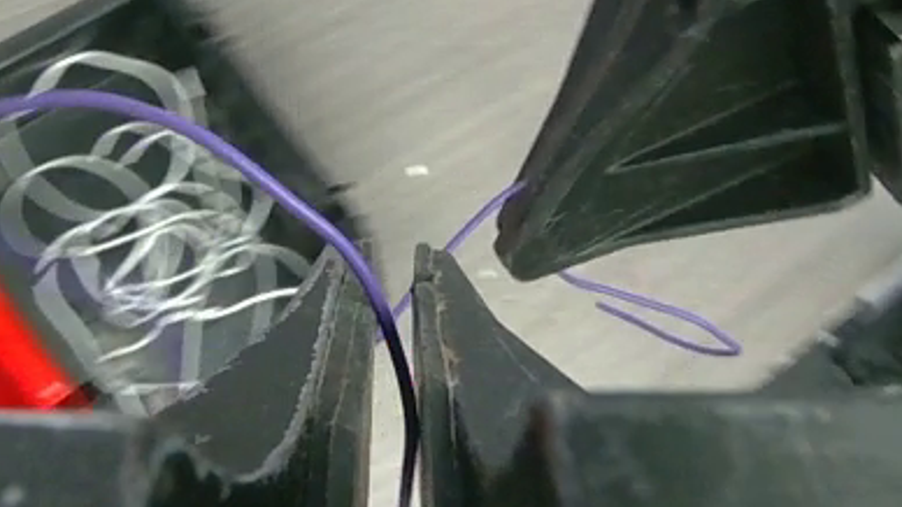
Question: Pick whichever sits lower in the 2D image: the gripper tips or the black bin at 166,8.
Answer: In the 2D image, the gripper tips appear lower than the black bin at 166,8.

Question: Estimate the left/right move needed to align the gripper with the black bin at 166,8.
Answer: Looks like 9.3 centimetres to the left.

